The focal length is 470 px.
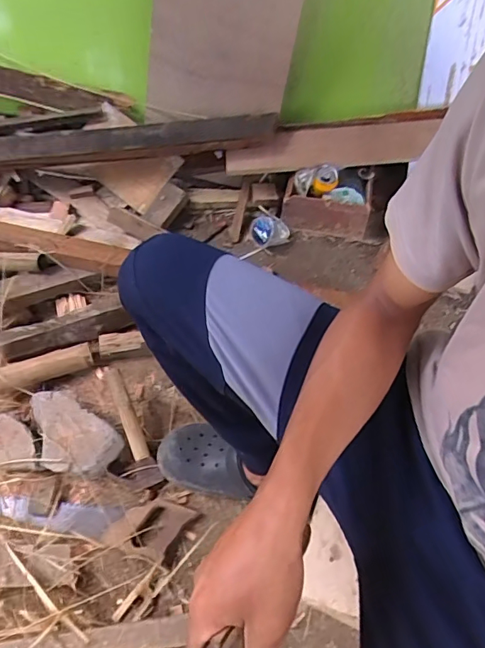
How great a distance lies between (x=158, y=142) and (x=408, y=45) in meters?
0.745

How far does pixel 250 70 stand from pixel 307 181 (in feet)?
1.128

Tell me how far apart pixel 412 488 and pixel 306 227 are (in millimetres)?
829

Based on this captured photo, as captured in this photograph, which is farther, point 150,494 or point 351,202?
point 351,202

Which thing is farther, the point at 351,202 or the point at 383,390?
the point at 351,202

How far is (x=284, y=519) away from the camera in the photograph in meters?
0.333

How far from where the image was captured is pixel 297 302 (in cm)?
53.9

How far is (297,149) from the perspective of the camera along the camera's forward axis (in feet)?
3.808

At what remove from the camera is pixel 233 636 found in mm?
325

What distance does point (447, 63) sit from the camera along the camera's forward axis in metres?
1.213

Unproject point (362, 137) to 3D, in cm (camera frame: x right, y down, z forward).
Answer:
(29.0, -45.2, 115.5)

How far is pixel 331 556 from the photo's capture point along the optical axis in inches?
22.27

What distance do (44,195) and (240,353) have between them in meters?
0.881

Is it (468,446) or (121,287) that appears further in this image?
(121,287)

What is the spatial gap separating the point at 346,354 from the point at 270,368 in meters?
0.100

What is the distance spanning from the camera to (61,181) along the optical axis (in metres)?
1.147

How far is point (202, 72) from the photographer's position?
114.9 centimetres

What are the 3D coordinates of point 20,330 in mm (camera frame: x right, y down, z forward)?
(-426, 13, 912)

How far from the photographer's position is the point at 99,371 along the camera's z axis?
94.6 cm

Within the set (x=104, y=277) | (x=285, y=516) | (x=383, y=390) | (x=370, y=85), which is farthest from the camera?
(x=370, y=85)

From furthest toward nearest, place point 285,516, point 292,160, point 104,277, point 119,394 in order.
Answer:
point 292,160, point 104,277, point 119,394, point 285,516

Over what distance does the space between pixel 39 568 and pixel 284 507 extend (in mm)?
583

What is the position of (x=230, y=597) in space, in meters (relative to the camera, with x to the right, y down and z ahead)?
(-0.008, 0.183, 0.318)
